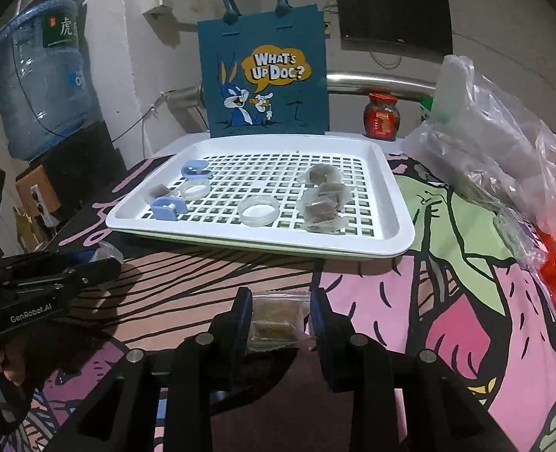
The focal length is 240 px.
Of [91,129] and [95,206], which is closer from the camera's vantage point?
[95,206]

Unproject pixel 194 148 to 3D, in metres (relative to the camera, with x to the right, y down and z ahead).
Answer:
(-0.147, -0.139, 0.384)

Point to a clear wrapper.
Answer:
(276, 319)

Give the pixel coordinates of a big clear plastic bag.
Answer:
[489, 145]

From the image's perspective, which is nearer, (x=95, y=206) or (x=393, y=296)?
(x=393, y=296)

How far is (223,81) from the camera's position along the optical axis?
42.7 cm

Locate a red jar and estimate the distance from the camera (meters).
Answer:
(381,116), 0.423 meters

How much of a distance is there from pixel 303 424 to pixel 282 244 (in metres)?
0.121

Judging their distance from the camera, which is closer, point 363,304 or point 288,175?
point 363,304

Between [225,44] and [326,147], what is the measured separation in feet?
1.032

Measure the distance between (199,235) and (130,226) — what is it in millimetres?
86

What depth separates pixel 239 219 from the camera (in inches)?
9.30

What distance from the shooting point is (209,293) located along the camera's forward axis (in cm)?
17.9

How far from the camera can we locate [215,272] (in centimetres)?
19.7

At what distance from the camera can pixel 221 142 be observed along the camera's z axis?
1.286ft

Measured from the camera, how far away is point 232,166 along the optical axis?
347 mm

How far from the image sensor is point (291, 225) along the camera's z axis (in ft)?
0.721

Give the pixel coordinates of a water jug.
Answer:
[42, 87]

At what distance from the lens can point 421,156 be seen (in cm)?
32.1

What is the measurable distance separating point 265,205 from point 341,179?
106 mm

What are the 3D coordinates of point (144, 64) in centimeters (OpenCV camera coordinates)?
(-33.7, -41.1, 41.9)
